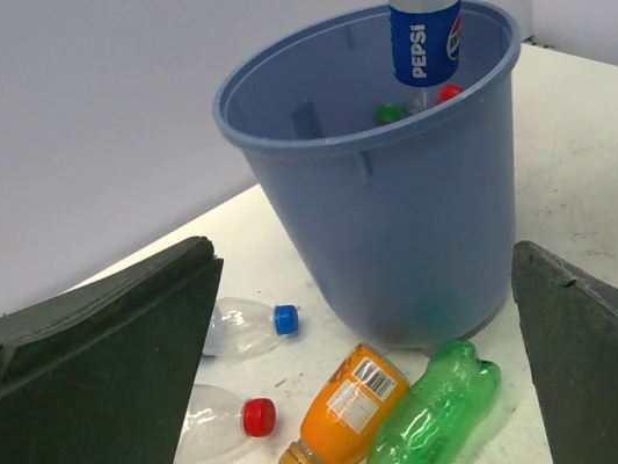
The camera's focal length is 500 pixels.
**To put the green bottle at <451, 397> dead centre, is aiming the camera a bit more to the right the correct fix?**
Yes.

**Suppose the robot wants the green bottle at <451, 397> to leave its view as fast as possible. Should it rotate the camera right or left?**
Left.

